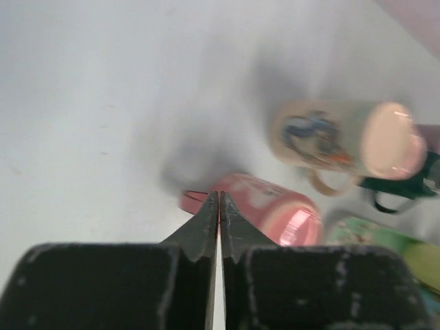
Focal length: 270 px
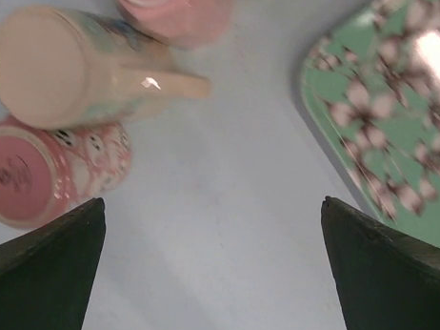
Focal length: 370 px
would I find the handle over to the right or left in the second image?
Left.
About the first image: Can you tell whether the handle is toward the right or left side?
Right.
